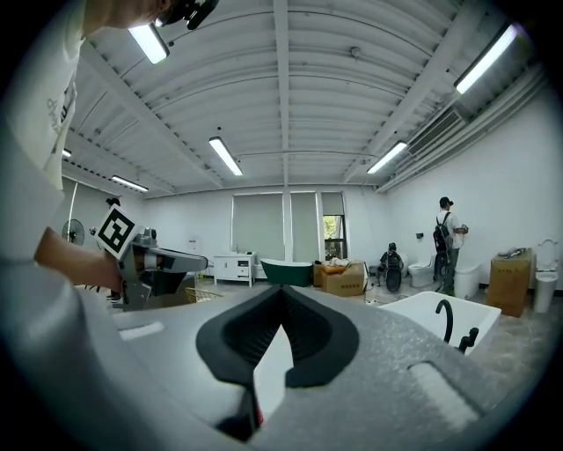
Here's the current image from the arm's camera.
[INFO] camera range gap the spot at [207, 197] over the spot at [397, 169] (metres): 1.02
[INFO] Euclidean distance the spot at [183, 204] to the spot at [233, 145] (metres): 2.76
[INFO] depth to the spot at [272, 151] (metres): 2.40
[INFO] more distant: the spot at [233, 145] or the spot at [183, 204]: spot at [183, 204]
[INFO] the spot at [215, 237] z distance from camera (metres): 3.46
[INFO] depth of the spot at [217, 206] (metres): 3.59
[INFO] line length the spot at [397, 169] to the spot at [217, 206] (metres): 4.88
[INFO] Euclidean the spot at [215, 237]–the spot at [207, 197] (metres): 1.21
